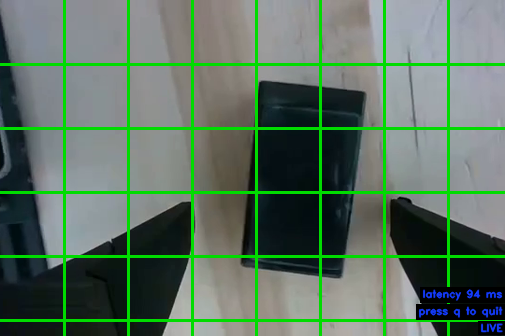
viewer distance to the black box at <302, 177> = 9.6 centimeters
